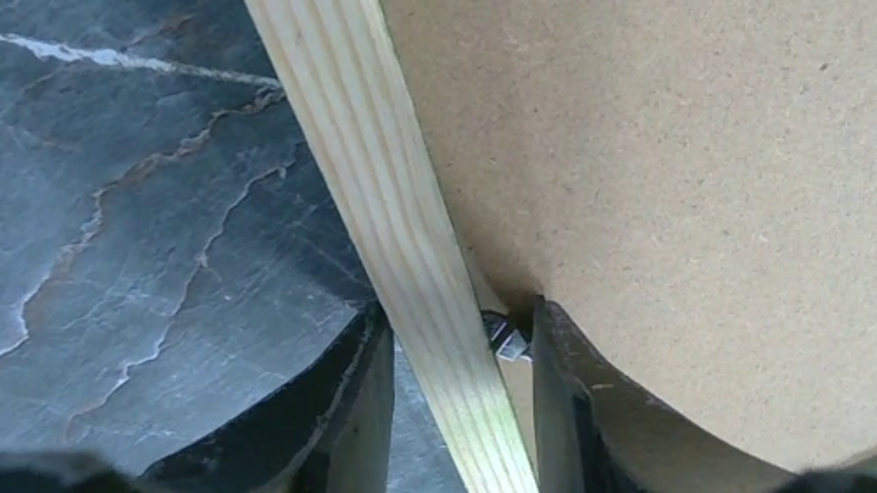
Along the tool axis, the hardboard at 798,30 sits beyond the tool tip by 3.3 centimetres.
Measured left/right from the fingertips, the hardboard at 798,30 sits 6.1 centimetres right.
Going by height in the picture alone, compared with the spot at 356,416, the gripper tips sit higher.
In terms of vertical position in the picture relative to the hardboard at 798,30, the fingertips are further down.
